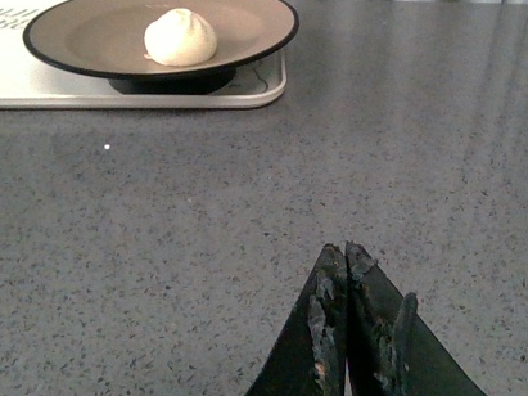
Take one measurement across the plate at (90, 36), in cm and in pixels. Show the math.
Actual size ≈ 21.8 cm
Opposite edges: (25, 32), (296, 32)
Apparent size = 296 − 25 = 271 px
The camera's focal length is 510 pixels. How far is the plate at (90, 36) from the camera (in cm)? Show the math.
Distance = focal length × actual size ÷ apparent size = 510 × 21.8 ÷ 271 = 41.0 cm
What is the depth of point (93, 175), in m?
0.332
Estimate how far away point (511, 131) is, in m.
0.391
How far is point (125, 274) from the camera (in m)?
0.260
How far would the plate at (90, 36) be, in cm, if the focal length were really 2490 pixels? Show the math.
Distance = focal length × actual size ÷ apparent size = 2490 × 21.8 ÷ 271 = 200.3 cm
